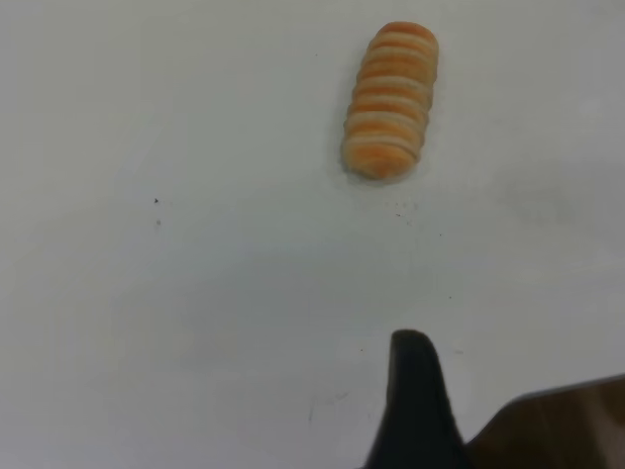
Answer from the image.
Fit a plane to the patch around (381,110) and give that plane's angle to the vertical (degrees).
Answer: Approx. 78°.
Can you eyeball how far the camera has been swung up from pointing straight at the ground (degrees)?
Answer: Approx. 27°.
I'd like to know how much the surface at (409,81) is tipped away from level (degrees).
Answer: Approx. 16°.
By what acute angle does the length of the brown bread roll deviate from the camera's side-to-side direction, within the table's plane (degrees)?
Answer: Approx. 77°.
